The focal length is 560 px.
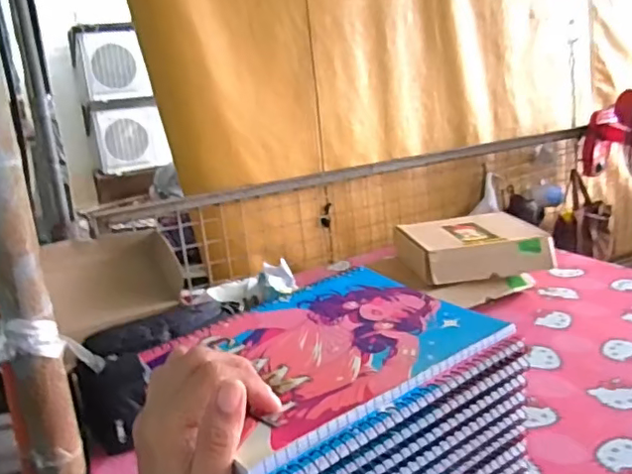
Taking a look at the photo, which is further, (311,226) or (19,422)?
(311,226)

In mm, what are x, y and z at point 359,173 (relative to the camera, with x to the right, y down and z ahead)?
(124, -183, 1589)

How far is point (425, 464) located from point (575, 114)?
1981 mm

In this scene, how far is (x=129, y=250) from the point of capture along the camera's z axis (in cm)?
130.0

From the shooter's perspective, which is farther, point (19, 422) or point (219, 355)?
point (19, 422)

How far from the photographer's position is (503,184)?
181.0 centimetres

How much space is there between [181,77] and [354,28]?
0.52 metres

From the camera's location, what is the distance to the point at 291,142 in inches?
58.62

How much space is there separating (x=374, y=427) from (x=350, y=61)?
1391 millimetres

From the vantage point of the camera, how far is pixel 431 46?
1680 millimetres

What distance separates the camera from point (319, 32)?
4.900ft

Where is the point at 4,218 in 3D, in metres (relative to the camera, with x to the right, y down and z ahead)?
(-0.359, -0.021, 0.626)

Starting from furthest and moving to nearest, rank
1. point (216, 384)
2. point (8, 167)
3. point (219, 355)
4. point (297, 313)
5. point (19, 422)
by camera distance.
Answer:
point (19, 422), point (8, 167), point (297, 313), point (219, 355), point (216, 384)

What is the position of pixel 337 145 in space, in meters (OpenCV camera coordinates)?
(0.061, -0.259, 1.563)

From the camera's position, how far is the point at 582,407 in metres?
0.85

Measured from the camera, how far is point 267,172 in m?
1.47

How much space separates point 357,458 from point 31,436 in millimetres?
582

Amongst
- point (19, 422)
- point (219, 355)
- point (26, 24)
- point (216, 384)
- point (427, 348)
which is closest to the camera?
point (216, 384)

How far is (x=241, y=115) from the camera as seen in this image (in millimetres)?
1400

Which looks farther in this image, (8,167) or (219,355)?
(8,167)

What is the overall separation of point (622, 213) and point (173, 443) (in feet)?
7.43

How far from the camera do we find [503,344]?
1.146 ft

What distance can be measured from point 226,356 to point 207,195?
1.11m
